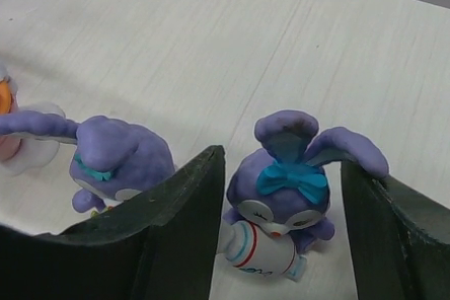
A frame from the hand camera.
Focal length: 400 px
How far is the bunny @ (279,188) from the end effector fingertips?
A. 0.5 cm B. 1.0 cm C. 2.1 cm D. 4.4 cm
C
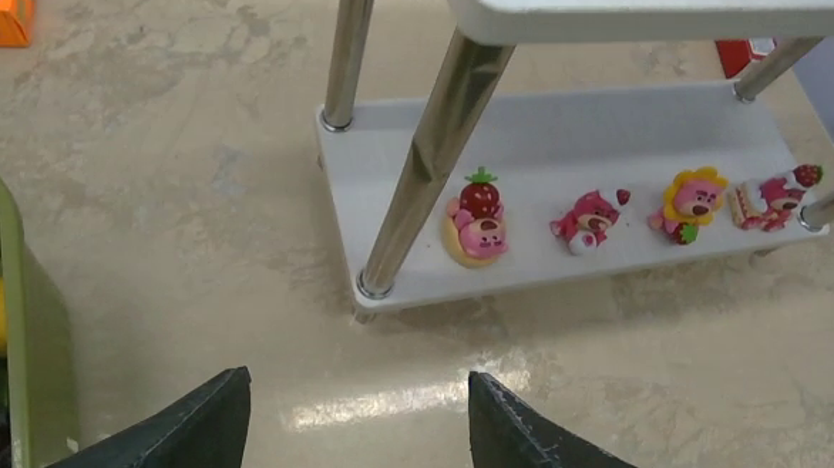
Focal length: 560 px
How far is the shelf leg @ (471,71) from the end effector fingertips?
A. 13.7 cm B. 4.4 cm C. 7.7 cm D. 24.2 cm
A
